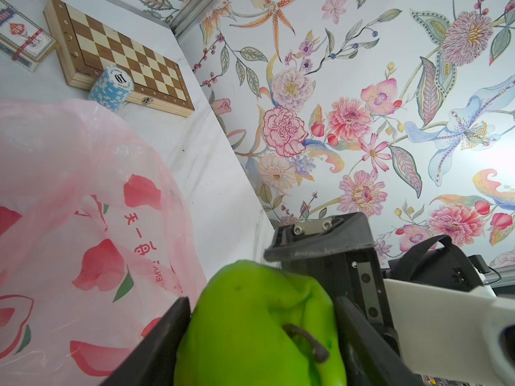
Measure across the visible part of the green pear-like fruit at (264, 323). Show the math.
Actual size: about 5.5 cm
Endpoints: (190, 323), (335, 323)
Size in pixels = 335 - 190 = 145 px
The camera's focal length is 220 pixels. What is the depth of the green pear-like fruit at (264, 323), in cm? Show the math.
Distance = focal length * actual size / size in pixels = 220 * 5.5 / 145 = 8.3 cm
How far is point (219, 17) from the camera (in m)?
0.645
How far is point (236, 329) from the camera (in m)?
0.071
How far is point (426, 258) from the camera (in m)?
0.192
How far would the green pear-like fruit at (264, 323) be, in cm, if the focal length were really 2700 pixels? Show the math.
Distance = focal length * actual size / size in pixels = 2700 * 5.5 / 145 = 102.4 cm
